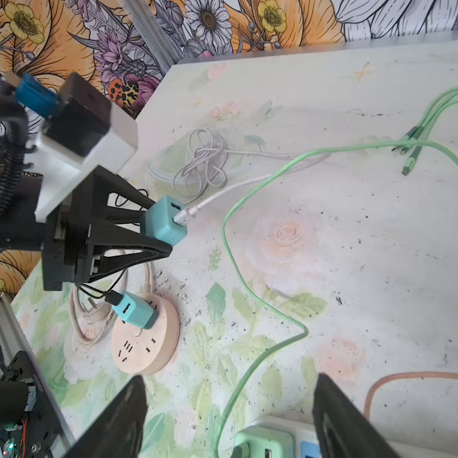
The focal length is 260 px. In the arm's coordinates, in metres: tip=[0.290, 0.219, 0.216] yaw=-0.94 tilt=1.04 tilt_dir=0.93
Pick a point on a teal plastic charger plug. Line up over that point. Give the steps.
Teal plastic charger plug: at (265, 442)
Where the gripper would land: (320, 389)
Error right in the picture: about -0.035 m
Error up in the picture: about -0.034 m
Picture right, in the arm's axes = (cos(yaw), sin(yaw)) = (cos(-0.94), sin(-0.94)) = (0.590, -0.808)
Picture up, in the arm's axes = (-sin(yaw), cos(yaw)) = (0.808, 0.590)
Move = error right * picture right + error up * picture up = -0.035 * (0.590, -0.808) + (-0.034) * (0.808, 0.590) = (-0.048, 0.008) m
Target = tip + move = (0.290, 0.219) + (-0.048, 0.008) = (0.242, 0.227) m
Length of the move = sqrt((-0.048)^2 + 0.008^2) = 0.049 m
Lined up to begin with (within 0.02 m)? 0.049 >= 0.02, so no
